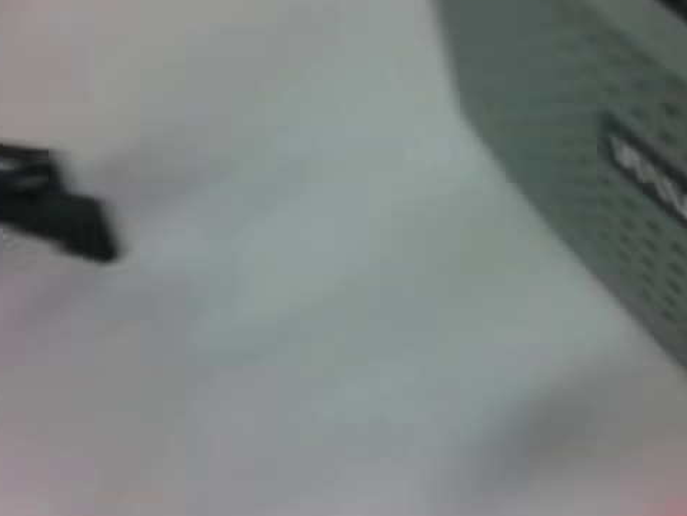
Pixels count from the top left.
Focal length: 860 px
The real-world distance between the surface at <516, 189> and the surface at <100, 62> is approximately 9.4 inches.
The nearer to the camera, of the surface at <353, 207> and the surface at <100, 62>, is the surface at <353, 207>.
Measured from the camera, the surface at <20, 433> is 14.1 inches away.
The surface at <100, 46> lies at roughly 18.5 inches from the camera.
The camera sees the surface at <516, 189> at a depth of 13.9 inches.
